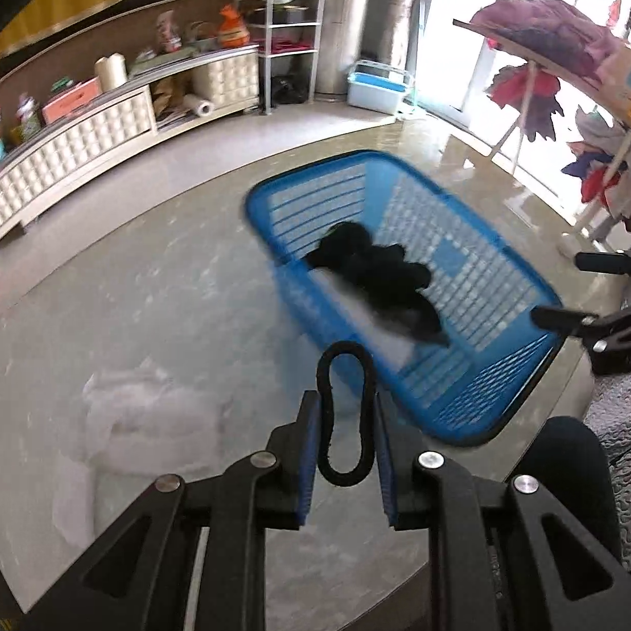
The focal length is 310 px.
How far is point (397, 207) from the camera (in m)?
0.335
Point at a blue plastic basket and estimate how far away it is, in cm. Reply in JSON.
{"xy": [478, 317], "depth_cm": 31.4}
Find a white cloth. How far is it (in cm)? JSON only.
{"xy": [147, 423], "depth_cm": 25.8}
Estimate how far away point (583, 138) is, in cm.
55.1
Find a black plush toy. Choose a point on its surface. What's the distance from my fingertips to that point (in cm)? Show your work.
Where the fingertips would meet: pixel (343, 399), depth ≈ 13.1 cm
Black plush toy: pixel (390, 282), depth ≈ 29.4 cm
Ahead = object depth - fingertip depth = 29.4 - 13.1 = 16.3 cm
Right of the fingertips ≈ 4.4 cm
Down from the fingertips ≈ -6.8 cm
Distance = √(ahead² + right² + down²) = √(16.3² + 4.4² + (-6.8)²) = 18.2 cm
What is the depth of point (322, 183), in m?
0.286
